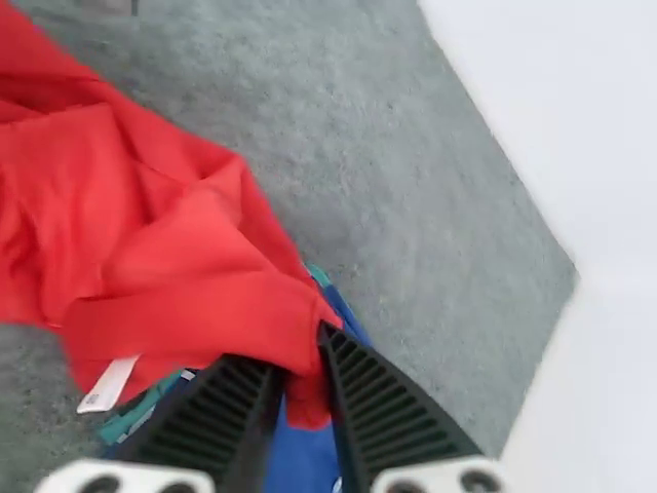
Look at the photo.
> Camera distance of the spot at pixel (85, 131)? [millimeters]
About 217 millimeters
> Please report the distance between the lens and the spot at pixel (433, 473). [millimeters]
About 74 millimeters
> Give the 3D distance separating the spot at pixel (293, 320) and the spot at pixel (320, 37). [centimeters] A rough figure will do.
About 29 centimeters
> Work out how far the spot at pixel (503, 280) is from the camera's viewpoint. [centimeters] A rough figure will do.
About 51 centimeters
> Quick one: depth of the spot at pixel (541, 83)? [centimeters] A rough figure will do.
About 41 centimeters
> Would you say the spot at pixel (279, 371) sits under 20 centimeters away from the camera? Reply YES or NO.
YES
